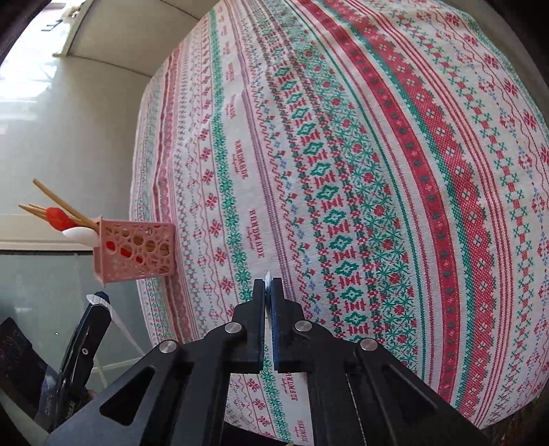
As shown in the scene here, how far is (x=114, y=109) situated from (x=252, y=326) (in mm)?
920

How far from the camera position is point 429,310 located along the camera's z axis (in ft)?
0.290

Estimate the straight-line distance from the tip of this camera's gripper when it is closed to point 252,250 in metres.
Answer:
0.042

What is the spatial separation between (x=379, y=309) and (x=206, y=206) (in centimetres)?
16.8

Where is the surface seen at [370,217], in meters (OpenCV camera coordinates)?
(0.059, -0.008, 0.112)

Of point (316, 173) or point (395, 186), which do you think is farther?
point (316, 173)

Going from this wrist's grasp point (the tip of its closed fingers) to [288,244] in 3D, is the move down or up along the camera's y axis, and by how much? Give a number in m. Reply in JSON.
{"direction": "up", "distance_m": 0.028}

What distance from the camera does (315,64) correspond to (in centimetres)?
12.4

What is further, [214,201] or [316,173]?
[214,201]

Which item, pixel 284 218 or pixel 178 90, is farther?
pixel 178 90

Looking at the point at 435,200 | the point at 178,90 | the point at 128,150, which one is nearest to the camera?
the point at 435,200

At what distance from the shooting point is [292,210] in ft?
0.464

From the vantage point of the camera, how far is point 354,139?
0.377 feet

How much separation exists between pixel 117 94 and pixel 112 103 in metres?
0.071

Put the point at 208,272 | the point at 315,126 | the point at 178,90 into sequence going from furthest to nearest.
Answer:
the point at 178,90, the point at 208,272, the point at 315,126

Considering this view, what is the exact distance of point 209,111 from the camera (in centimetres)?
20.6

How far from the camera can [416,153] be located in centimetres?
9.3

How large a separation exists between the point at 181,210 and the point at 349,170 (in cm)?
17.8

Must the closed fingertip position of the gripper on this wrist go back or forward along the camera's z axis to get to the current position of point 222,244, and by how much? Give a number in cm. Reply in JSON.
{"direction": "forward", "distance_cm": 5.1}

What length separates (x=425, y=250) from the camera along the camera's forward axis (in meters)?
0.092

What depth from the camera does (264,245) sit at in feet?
0.509

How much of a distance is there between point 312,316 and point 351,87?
0.526 ft

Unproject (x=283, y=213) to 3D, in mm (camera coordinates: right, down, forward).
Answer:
(10, -13, 146)

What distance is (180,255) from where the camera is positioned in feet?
0.720

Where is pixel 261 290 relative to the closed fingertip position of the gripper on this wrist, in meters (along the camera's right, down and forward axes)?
(-0.005, -0.005, -0.020)

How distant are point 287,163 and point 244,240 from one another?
0.068 metres

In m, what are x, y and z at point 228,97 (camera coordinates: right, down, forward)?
(-0.042, -0.142, 0.188)
